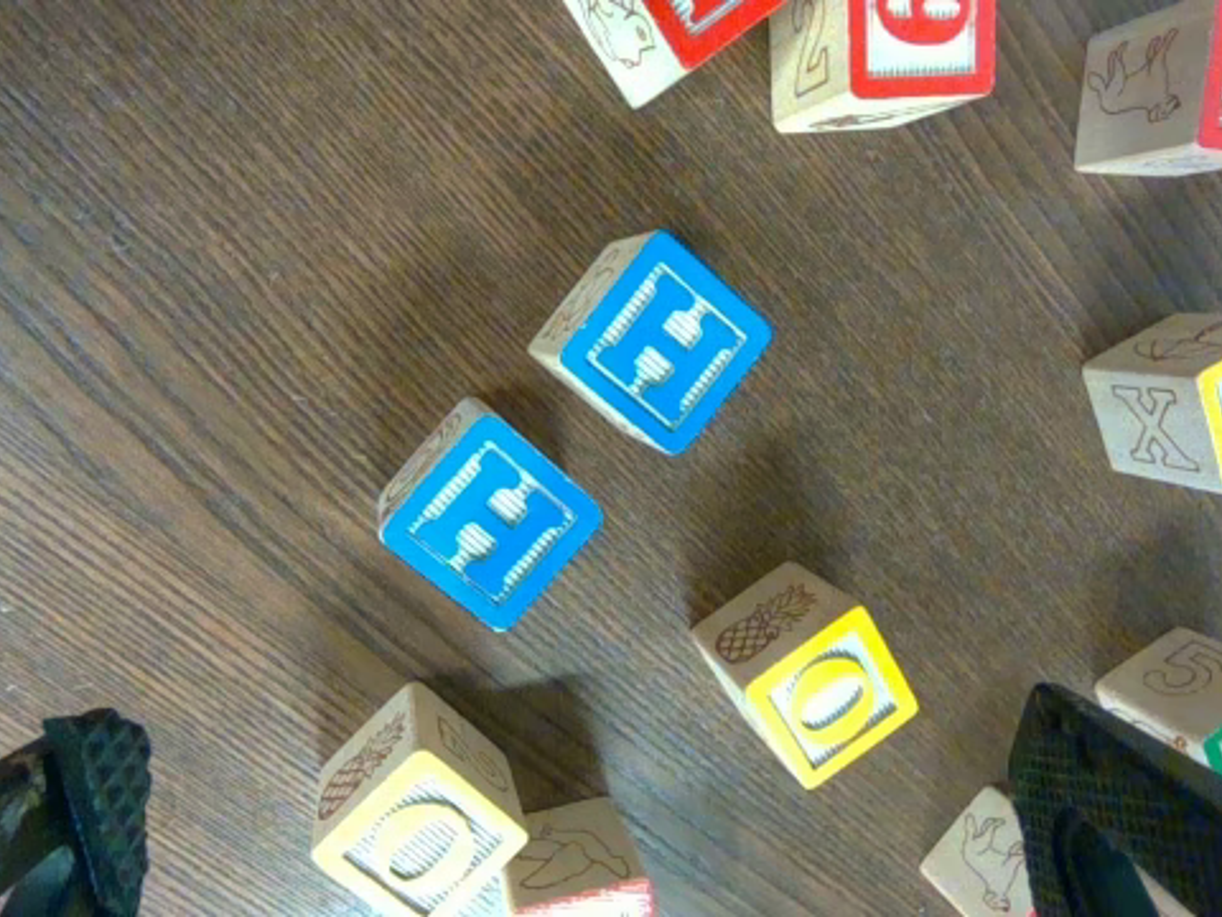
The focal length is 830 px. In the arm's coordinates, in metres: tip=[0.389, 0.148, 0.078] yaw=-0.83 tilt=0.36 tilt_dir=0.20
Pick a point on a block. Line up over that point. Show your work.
Block: pixel (650, 342)
Spot straight below the gripper: (488, 598)
Gap right in the image: about 0.029 m
Gap up in the image: about 0.047 m
Image right, in the arm's axes = (cos(yaw), sin(yaw)) = (cos(-0.83), sin(-0.83)) = (0.675, -0.738)
Image up, in the arm's axes = (-sin(yaw), cos(yaw)) = (0.738, 0.675)
Move = gap right * image right + gap up * image up = 0.029 * (0.675, -0.738) + 0.047 * (0.738, 0.675) = (0.054, 0.010) m
New position = tip + move = (0.389, 0.148) + (0.054, 0.010) = (0.443, 0.158) m
Length of the move = sqrt(0.054^2 + 0.010^2) = 0.055 m
Lined up already (within 0.02 m)? 0.055 >= 0.02, so no
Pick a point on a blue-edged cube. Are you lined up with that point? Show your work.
Blue-edged cube: pixel (487, 518)
Spot straight below the gripper: (488, 598)
Gap right in the image: about 0.000 m
Gap up in the image: about 0.015 m
Image right, in the arm's axes = (cos(yaw), sin(yaw)) = (cos(-0.83), sin(-0.83)) = (0.675, -0.738)
Image up, in the arm's axes = (-sin(yaw), cos(yaw)) = (0.738, 0.675)
Move = gap right * image right + gap up * image up = 0.000 * (0.675, -0.738) + 0.015 * (0.738, 0.675) = (0.011, 0.010) m
New position = tip + move = (0.389, 0.148) + (0.011, 0.010) = (0.400, 0.158) m
Length of the move = sqrt(0.011^2 + 0.010^2) = 0.015 m
Lined up (within 0.02 m)? 0.015 < 0.02, so yes
